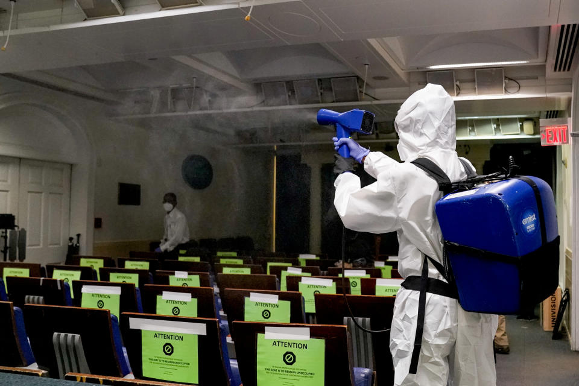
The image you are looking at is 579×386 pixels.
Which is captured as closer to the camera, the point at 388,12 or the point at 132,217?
the point at 388,12

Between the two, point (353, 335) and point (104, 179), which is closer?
point (353, 335)

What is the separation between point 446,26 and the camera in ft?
12.7

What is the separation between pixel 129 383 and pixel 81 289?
6.46 ft

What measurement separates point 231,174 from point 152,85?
2783 mm

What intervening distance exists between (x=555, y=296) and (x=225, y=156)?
5961 millimetres

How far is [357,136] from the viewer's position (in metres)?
9.34

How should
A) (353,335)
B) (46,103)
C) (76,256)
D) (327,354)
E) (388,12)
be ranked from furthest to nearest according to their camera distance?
(46,103)
(76,256)
(388,12)
(353,335)
(327,354)

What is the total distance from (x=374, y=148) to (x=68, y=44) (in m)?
6.60

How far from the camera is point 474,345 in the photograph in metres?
1.76

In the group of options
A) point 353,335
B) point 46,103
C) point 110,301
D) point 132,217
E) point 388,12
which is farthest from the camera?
point 132,217

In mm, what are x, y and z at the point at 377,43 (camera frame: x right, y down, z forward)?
(827, -1406, 4895)

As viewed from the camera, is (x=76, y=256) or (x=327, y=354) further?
(x=76, y=256)

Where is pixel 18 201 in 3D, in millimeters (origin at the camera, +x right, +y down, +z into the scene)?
(-3577, 107, 6855)

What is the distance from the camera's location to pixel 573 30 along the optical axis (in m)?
4.05

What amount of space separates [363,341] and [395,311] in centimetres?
59

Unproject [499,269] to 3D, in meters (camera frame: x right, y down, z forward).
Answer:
(0.65, 0.24, 1.61)

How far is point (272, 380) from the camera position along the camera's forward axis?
1.69 m

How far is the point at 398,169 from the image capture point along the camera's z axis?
5.90ft

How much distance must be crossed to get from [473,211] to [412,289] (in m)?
0.37

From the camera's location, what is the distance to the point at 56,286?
10.3 feet

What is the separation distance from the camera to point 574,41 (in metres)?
4.35

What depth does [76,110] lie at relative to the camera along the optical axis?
7438 millimetres
